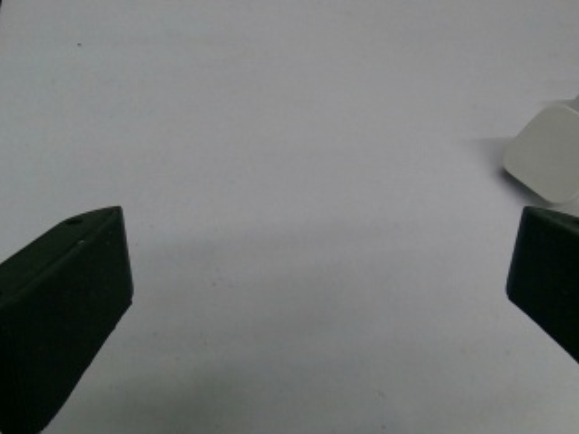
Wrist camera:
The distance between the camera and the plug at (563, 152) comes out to 17.2 cm.
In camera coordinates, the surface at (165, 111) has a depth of 18.5 cm.
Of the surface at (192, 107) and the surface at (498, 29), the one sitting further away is the surface at (498, 29).
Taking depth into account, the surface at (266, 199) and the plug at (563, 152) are 13.3 cm apart.
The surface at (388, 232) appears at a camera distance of 16.4 cm.
